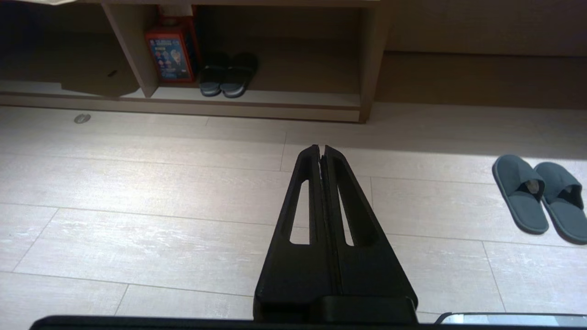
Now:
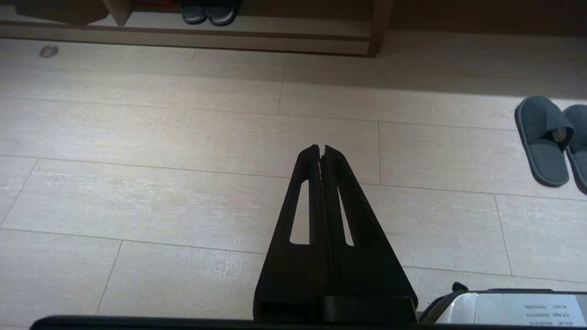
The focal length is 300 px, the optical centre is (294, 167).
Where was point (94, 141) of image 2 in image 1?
[112, 193]
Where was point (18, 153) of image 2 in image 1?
[41, 203]
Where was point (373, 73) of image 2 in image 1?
[364, 137]
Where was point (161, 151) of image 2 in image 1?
[172, 202]
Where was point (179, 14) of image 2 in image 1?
[198, 89]
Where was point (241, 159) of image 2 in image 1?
[246, 209]
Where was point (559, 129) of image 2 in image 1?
[532, 182]
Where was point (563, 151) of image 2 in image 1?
[539, 201]
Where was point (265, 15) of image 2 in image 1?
[270, 90]
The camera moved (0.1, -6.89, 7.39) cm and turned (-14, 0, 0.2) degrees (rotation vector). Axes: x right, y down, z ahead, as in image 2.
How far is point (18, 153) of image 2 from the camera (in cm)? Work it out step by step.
In image 1: (41, 203)
Lens distortion: small
With the camera's turn undone = (41, 203) rotated by (14, 0, -0.2) degrees = (41, 130)
Disparity in x = 41 - 18 = 23 px
Pixels from centre = 41 - 294 = -253 px
Depth = (focal length * move right - pixels from centre * move ahead) / disparity = (300 * 0.1 - (-253) * 7.39) / 23 = (30 - (-1869.67)) / 23 = 1899.67 / 23 = 82.6 cm
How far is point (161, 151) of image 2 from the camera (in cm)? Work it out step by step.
In image 1: (172, 202)
Lens distortion: small
With the camera's turn undone = (172, 202) rotated by (14, 0, -0.2) degrees = (172, 129)
Disparity in y = 129 - 151 = -22 px
Pixels from centre = 129 - 167 = -38 px
Depth = (focal length * move down - pixels from centre * move ahead) / disparity = (300 * (-6.89) - (-38) * 7.39) / (-22) = (-2067 - (-280.82)) / (-22) = -1786.18 / (-22) = 81.2 cm
